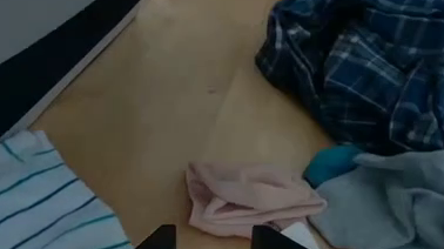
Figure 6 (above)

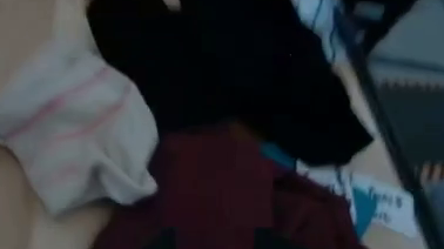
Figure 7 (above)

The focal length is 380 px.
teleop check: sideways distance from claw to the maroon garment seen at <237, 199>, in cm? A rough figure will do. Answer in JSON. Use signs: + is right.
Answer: {"right_cm": 2}
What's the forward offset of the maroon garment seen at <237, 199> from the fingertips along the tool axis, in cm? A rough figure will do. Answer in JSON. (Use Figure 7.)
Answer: {"value_cm": 8}
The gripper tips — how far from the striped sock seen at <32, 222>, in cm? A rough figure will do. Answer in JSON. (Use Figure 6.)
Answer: {"value_cm": 17}
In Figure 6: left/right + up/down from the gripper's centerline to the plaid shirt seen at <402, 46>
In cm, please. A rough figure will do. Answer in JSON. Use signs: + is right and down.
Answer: {"right_cm": 19, "down_cm": -5}
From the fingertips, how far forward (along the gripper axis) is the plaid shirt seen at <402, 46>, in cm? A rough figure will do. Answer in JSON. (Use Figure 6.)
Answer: {"value_cm": 26}
